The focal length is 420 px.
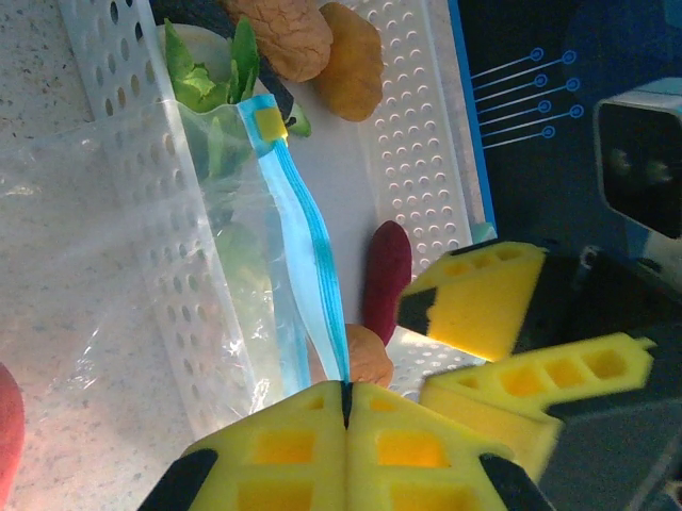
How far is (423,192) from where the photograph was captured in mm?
364

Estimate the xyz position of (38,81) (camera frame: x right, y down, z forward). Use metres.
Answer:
(-0.141, -0.081, 0.191)

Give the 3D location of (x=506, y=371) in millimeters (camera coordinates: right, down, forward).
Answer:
(48, 34, 120)

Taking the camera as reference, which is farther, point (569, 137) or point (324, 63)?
point (569, 137)

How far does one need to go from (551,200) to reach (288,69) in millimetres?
498

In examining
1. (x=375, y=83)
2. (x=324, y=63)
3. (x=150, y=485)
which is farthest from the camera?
(x=375, y=83)

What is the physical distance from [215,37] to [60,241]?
12.2 centimetres

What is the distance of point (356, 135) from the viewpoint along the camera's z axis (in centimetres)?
37.7

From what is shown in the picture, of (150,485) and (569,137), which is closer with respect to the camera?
(150,485)

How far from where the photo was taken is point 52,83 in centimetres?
19.6

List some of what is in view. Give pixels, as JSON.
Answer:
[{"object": "blue zipper", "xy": [306, 241]}]

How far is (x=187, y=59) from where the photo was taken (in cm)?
15.0

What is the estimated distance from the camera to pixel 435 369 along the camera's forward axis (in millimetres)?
336

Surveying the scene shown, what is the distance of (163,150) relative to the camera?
0.545ft

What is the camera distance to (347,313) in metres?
0.35

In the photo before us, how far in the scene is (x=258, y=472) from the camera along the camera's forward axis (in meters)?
0.06

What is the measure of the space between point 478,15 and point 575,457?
67.4 centimetres

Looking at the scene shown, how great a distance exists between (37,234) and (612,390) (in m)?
0.23
